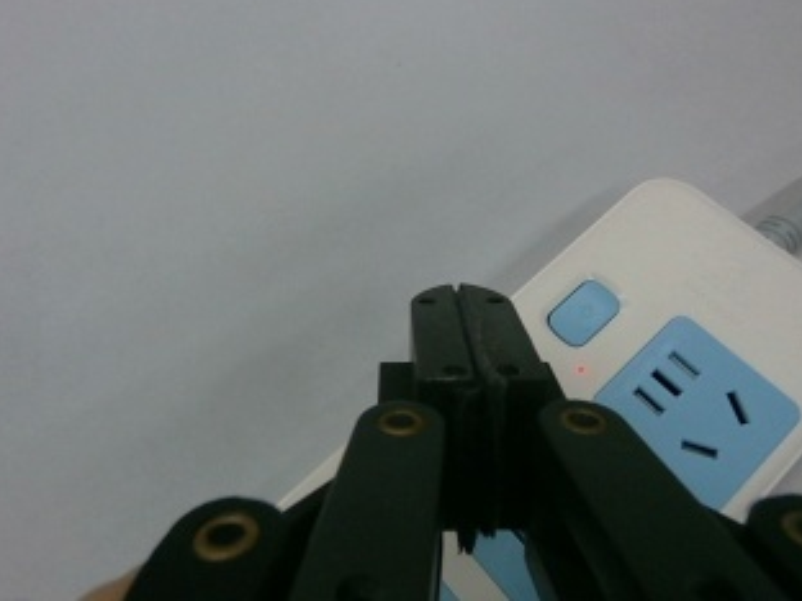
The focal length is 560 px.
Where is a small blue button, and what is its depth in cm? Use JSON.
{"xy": [587, 312], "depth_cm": 14.1}
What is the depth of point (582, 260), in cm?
14.7
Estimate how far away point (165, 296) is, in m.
0.19
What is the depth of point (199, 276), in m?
0.19
